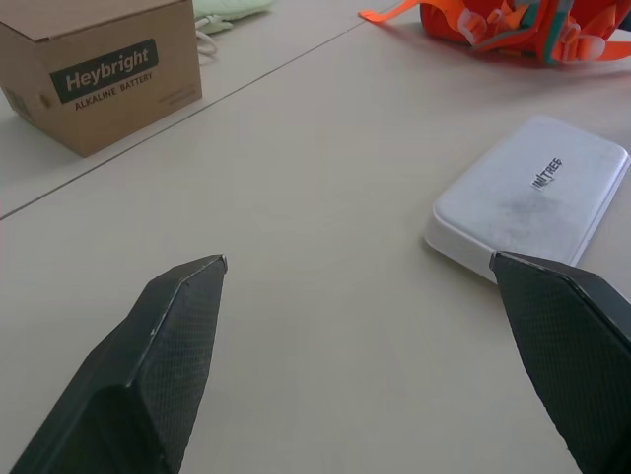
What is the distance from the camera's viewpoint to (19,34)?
233 mm

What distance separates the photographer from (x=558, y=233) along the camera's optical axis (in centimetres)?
21.9

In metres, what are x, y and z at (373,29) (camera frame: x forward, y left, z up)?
(0.492, -0.073, 0.267)

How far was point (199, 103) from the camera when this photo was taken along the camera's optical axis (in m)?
0.345

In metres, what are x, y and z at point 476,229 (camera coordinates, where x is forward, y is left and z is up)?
(0.213, -0.089, 0.005)

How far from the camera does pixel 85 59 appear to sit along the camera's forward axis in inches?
9.97

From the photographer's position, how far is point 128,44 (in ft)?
0.888

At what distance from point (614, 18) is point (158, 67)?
17.53 inches

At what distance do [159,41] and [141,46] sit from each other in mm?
15

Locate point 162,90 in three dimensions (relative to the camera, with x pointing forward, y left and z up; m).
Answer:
(0.311, 0.124, 0.120)

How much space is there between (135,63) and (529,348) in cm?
30.7

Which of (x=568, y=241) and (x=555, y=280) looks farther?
(x=568, y=241)

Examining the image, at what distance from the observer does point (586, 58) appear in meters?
0.422

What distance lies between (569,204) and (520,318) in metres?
0.190

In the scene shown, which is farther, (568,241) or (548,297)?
(568,241)

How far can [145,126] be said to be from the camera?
0.314 m

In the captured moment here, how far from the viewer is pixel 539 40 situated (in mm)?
418

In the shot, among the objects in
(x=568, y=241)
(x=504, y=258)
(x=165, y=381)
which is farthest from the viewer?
(x=568, y=241)

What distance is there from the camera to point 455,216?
22.0cm

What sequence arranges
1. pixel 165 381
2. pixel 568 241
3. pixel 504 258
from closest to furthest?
pixel 165 381
pixel 504 258
pixel 568 241

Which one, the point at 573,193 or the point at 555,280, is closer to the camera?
the point at 555,280

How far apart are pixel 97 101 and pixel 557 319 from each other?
0.999 ft
